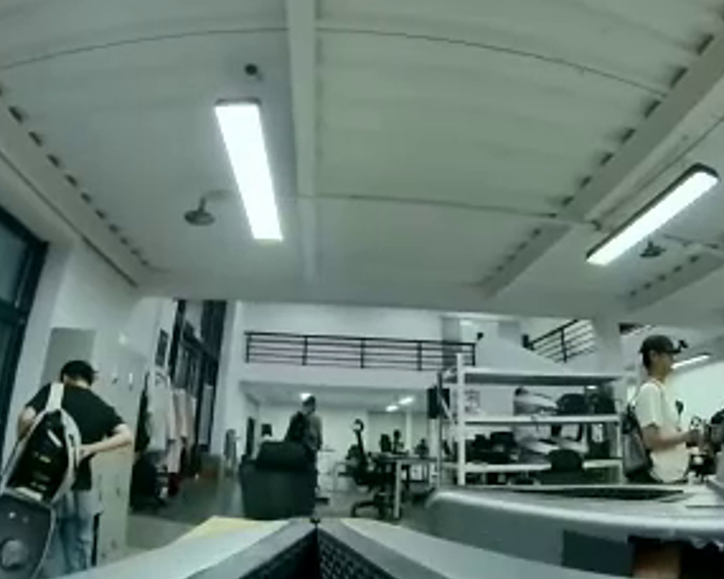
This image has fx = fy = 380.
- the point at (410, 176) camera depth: 249cm
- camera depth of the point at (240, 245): 328cm
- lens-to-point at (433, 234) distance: 316cm
